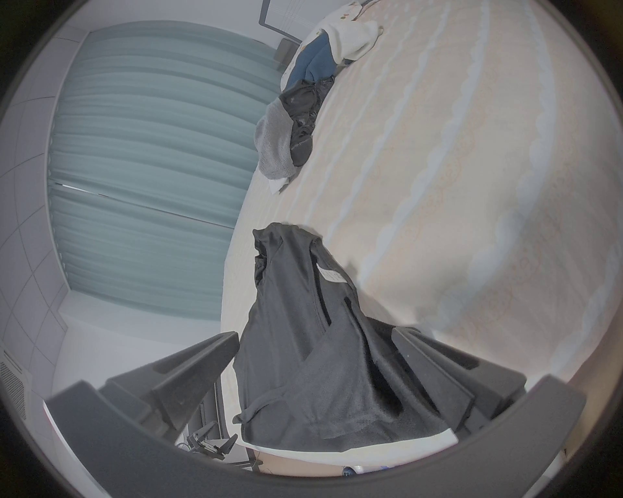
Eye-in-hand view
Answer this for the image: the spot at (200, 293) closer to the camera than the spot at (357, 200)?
No

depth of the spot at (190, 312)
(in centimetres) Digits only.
205

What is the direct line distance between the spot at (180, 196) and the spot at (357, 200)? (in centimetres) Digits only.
177

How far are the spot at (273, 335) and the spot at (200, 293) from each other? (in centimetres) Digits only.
233

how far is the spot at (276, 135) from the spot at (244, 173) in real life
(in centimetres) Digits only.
128

